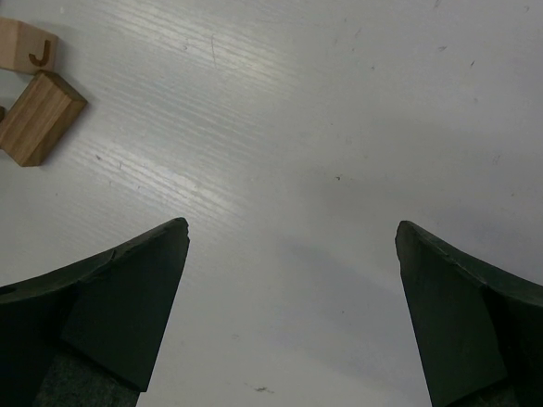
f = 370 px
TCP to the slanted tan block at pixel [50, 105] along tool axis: 10.4 centimetres.
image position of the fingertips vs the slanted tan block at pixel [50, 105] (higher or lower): Lower.
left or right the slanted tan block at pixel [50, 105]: Left.
